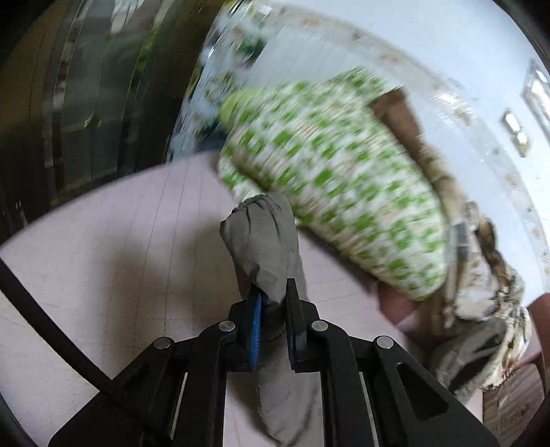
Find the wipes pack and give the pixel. This photo doesn't show any wipes pack.
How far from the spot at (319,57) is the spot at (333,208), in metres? 0.565 meters
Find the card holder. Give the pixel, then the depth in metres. I don't see the card holder anywhere in the frame.
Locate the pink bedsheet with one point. (113,241)
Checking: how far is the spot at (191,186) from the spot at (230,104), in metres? 0.201 meters
